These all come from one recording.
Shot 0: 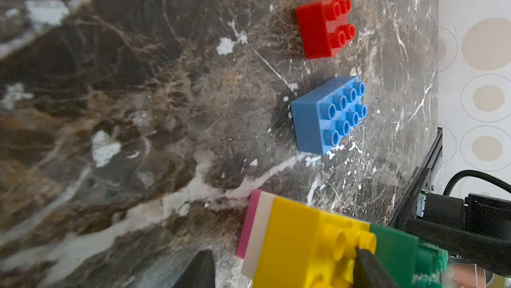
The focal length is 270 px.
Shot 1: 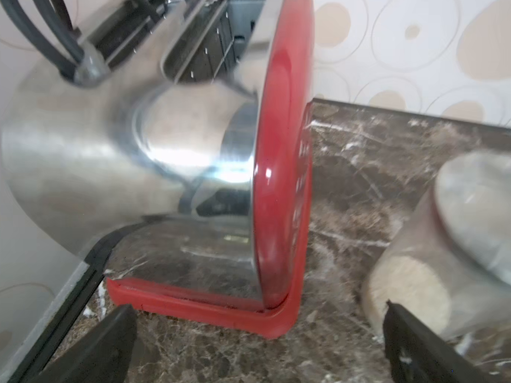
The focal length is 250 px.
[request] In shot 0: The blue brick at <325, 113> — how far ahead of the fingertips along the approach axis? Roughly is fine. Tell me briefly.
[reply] Looks like 8 cm.
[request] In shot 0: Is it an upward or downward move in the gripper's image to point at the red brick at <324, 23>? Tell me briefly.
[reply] Shift up, then it points at the red brick at <324, 23>.
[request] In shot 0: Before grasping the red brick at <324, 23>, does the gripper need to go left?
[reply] No
